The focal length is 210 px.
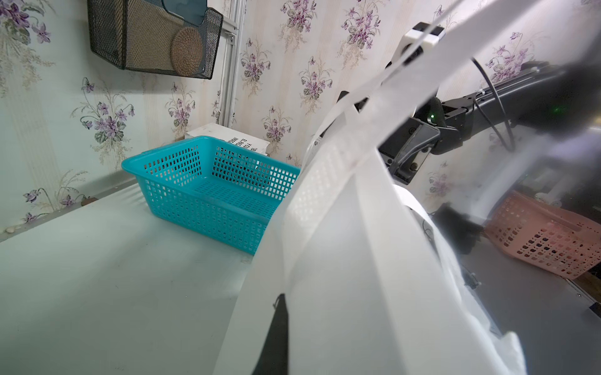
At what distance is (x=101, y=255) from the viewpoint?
0.33 meters

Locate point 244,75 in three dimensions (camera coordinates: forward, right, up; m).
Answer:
(0.802, -0.197, 0.390)

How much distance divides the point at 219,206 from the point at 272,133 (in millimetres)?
568

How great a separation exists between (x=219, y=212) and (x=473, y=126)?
0.43 meters

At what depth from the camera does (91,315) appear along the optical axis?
25.9 cm

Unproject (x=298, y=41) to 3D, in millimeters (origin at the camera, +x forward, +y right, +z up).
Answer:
(730, 5, 466)

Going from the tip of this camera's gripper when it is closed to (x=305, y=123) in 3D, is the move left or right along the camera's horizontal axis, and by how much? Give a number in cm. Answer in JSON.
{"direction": "right", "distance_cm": 3.3}

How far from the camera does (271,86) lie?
0.80 meters

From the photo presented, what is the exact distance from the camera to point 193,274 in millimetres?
342

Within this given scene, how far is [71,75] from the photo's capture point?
1.200ft

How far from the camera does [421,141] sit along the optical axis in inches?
8.76

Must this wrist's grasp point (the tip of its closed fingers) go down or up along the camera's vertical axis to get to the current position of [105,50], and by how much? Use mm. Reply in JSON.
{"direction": "up", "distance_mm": 260}

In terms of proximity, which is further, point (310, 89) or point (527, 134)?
point (310, 89)

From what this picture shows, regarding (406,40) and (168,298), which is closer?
(406,40)

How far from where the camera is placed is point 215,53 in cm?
56.5

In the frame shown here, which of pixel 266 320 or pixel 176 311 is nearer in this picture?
pixel 266 320

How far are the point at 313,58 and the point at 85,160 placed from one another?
2.246 ft

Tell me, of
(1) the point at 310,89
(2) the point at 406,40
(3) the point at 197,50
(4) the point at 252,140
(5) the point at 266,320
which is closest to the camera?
(5) the point at 266,320

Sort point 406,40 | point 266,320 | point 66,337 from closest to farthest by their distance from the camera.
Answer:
point 266,320 < point 406,40 < point 66,337

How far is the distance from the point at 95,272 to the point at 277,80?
0.72 m

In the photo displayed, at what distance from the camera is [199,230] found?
40.7 centimetres

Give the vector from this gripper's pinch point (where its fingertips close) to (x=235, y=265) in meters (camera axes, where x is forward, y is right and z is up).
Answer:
(0.284, -0.111, -0.085)

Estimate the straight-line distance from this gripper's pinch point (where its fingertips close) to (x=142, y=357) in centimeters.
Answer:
26.2

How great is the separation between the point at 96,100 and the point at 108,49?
0.12m

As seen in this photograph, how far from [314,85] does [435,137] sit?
0.62 meters

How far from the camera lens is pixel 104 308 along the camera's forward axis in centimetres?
26.8

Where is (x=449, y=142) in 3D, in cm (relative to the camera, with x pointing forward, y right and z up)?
(31.4, 22.7, 5.9)
